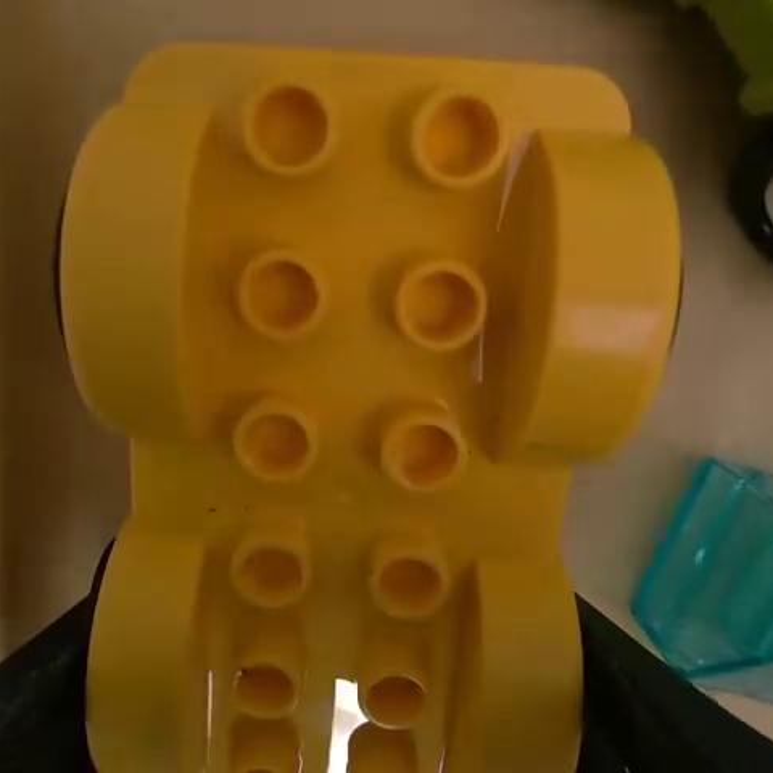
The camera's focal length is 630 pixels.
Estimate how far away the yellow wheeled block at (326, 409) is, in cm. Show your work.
Physical size ≈ 5.5 cm
Opposite edges: (94, 409), (643, 409)
Size in pixels = 643 - 94 = 549 px
Distance from the camera = focal length · physical size / size in pixels = 630 · 5.5 / 549 = 6.3 cm
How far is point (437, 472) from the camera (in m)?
0.070
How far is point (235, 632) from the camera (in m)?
0.078
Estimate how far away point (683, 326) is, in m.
0.092
